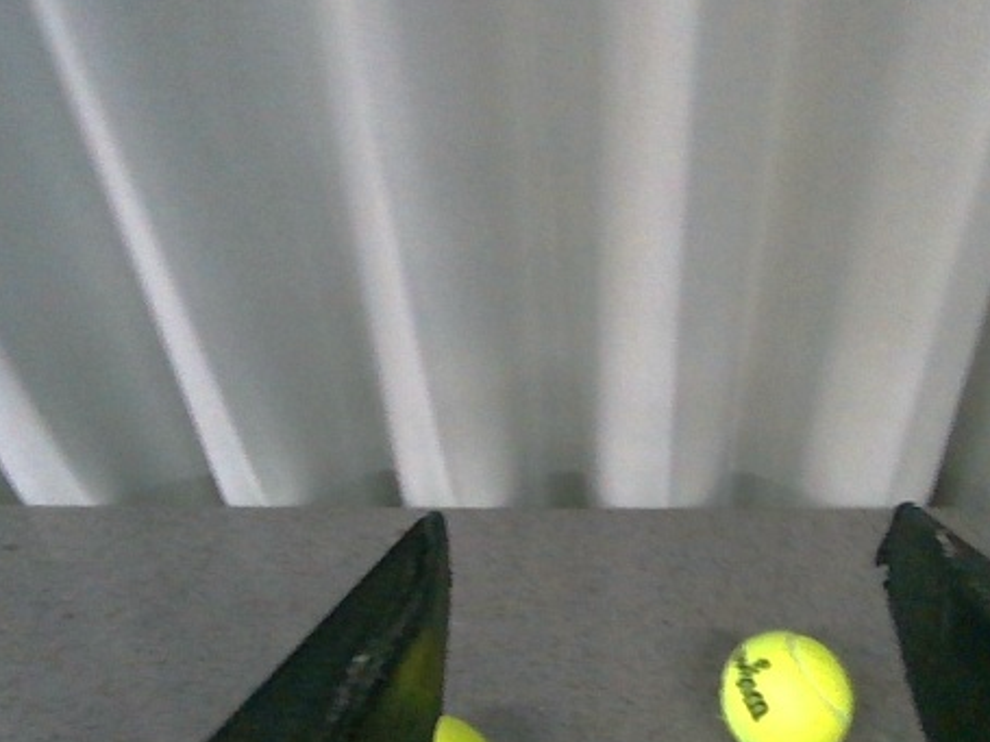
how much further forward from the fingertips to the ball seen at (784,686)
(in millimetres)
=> approx. 230 mm
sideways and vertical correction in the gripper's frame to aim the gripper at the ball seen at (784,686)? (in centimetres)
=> right by 10.2 cm / down by 30.5 cm
